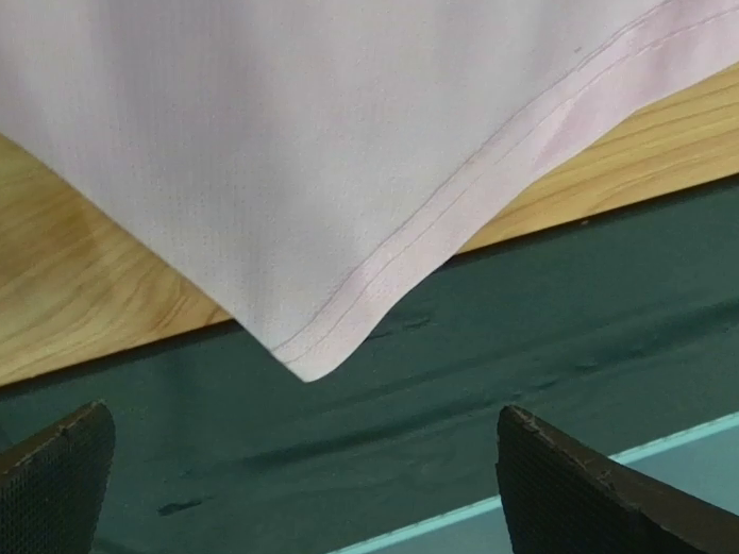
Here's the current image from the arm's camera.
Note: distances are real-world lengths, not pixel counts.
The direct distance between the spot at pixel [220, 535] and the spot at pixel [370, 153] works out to 14 cm.
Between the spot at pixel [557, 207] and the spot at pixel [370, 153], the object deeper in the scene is the spot at pixel [557, 207].
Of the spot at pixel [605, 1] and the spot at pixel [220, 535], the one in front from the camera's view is the spot at pixel [605, 1].
